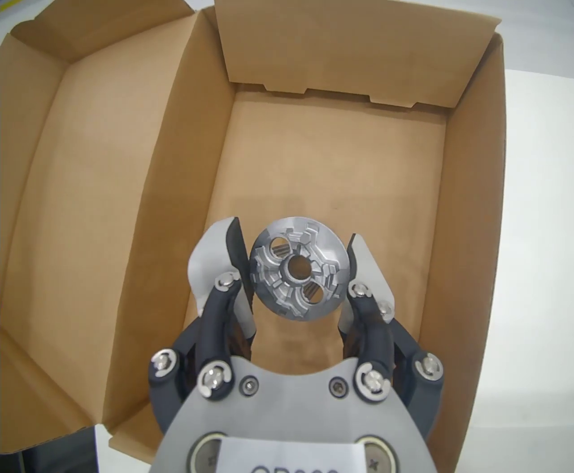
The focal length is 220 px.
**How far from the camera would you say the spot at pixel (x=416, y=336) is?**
17 centimetres.

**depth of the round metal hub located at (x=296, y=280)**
12 centimetres.

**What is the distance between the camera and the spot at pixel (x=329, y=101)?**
20 centimetres.

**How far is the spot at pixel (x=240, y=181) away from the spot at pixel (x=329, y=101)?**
11 centimetres.

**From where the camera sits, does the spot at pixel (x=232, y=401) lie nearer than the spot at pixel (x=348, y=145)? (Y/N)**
Y.

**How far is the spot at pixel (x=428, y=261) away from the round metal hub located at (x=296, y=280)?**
13 centimetres.

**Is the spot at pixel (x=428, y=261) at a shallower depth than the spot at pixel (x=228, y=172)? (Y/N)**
Y.

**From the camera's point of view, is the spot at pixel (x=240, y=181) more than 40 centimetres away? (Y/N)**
N.

